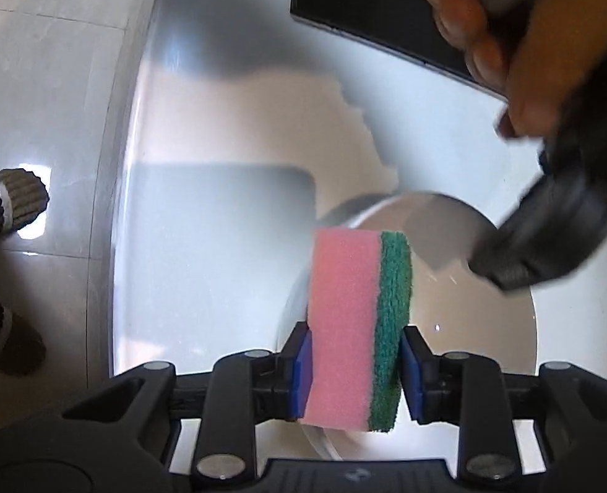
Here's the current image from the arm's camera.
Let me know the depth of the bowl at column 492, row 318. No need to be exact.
259mm.
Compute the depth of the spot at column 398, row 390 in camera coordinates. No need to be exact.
130mm.
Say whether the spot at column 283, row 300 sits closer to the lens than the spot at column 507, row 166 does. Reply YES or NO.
YES.
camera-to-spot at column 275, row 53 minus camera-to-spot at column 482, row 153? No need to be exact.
-76mm.
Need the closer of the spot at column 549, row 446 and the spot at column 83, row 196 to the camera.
The spot at column 549, row 446.
